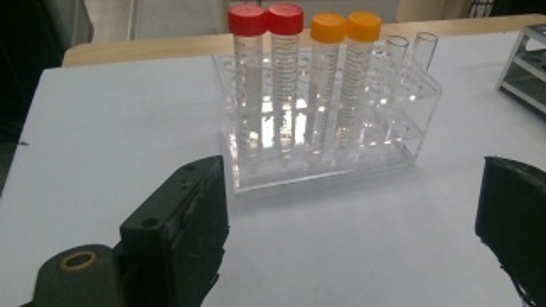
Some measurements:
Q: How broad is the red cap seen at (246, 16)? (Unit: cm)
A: To grasp the red cap seen at (246, 16), the gripper must open about 2.0 centimetres.
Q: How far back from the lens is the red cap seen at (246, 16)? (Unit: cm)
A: The distance from the camera to the red cap seen at (246, 16) comes out to 19.2 centimetres.
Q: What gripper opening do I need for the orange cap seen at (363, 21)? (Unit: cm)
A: The width across the orange cap seen at (363, 21) works out to 1.9 centimetres.
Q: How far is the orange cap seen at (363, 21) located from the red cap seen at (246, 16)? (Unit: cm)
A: The segment joining the orange cap seen at (363, 21) and the red cap seen at (246, 16) has a length of 6.9 centimetres.
